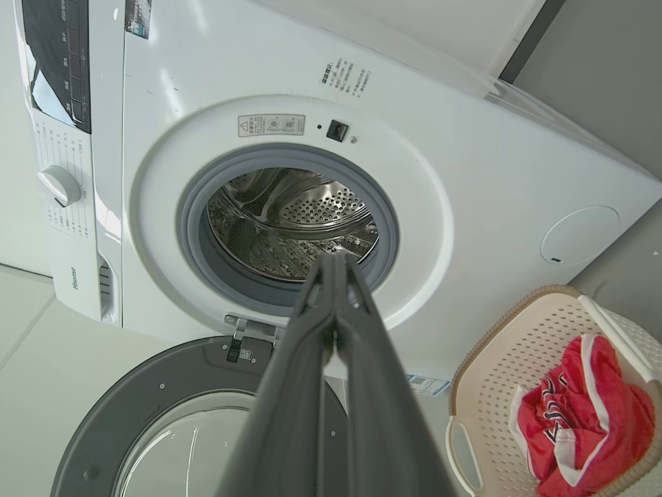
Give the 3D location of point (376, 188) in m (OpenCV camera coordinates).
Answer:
(0.062, -0.083, 0.475)

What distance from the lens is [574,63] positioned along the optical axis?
718 mm

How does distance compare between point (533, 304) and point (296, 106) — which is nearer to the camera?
point (296, 106)

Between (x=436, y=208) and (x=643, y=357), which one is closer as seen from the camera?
(x=643, y=357)

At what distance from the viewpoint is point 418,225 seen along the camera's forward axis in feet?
1.669

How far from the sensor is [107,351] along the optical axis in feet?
4.172

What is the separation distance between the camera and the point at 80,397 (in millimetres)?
1148

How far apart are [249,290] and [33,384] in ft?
3.475

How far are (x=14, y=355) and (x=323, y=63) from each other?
147.4cm

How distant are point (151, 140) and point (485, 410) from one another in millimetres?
655

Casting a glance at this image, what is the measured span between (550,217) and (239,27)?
18.15 inches

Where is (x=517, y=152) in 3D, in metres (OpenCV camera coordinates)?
(0.228, -0.117, 0.417)

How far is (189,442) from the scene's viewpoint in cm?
51.9

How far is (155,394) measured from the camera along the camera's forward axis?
0.546 m

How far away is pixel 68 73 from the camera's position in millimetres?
379

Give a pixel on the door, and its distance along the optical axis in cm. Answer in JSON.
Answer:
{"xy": [167, 422], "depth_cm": 53.5}

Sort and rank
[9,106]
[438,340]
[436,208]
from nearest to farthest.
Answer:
[436,208]
[438,340]
[9,106]

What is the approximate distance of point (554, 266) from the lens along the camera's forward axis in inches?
21.32
